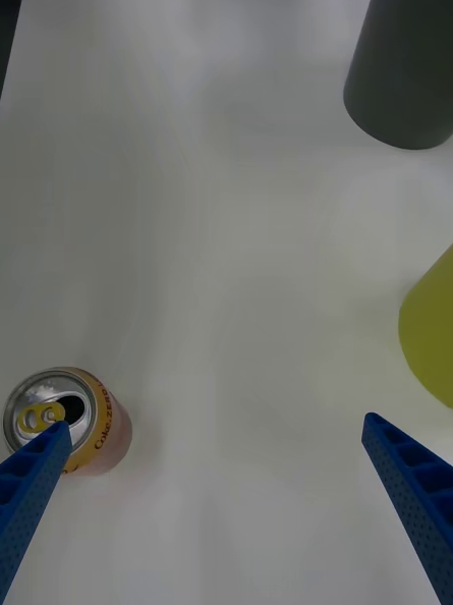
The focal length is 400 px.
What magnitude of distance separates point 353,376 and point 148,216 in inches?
10.58

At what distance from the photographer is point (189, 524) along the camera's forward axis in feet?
1.042

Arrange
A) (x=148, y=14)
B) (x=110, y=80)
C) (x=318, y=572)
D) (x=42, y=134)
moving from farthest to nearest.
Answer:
(x=148, y=14) > (x=110, y=80) > (x=42, y=134) > (x=318, y=572)

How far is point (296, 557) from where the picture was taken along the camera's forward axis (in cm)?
31.7

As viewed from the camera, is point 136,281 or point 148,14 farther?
point 148,14

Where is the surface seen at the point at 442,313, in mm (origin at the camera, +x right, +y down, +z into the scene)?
(181, 9, 337)

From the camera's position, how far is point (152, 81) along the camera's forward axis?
51.8cm

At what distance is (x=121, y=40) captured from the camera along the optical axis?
543 millimetres

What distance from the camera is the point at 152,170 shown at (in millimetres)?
460

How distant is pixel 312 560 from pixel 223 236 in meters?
0.312

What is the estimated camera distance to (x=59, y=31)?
53.8 cm

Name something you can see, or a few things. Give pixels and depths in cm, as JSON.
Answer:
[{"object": "gray bin", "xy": [411, 66], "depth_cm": 42.5}, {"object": "can", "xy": [93, 432], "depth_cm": 23.0}]

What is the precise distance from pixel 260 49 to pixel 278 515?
0.588 metres

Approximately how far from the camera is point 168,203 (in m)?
0.444

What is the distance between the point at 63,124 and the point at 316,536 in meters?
0.507

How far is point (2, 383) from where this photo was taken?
1.135 ft

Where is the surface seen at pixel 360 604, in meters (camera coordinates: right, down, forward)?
(0.106, 0.238, 0.307)

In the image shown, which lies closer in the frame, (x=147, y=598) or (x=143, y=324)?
(x=147, y=598)
